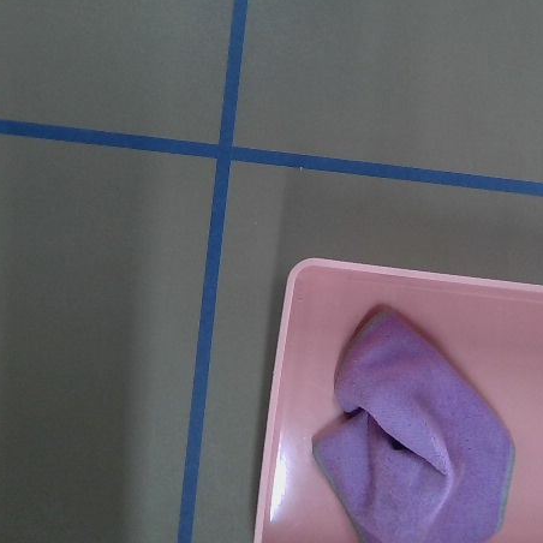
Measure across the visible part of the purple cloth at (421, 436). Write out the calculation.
Actual size ~ 12.2 cm
Edges: (346, 507), (471, 389)
Apparent size = sqrt((471 - 346)**2 + (507 - 389)**2) = 172 px
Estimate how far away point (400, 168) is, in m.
0.416
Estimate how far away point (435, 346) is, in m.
0.419
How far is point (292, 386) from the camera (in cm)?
40.5
